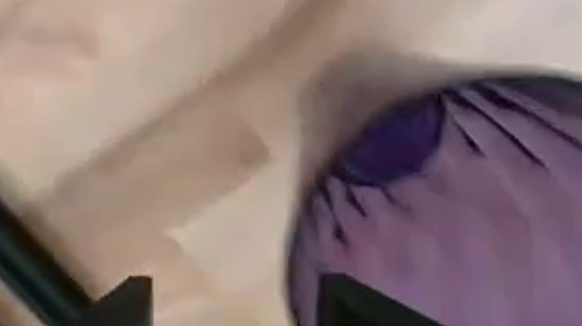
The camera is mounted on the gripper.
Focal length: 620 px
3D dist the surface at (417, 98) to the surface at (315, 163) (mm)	55
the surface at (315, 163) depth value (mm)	307
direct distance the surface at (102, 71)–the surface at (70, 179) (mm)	58
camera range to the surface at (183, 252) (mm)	316
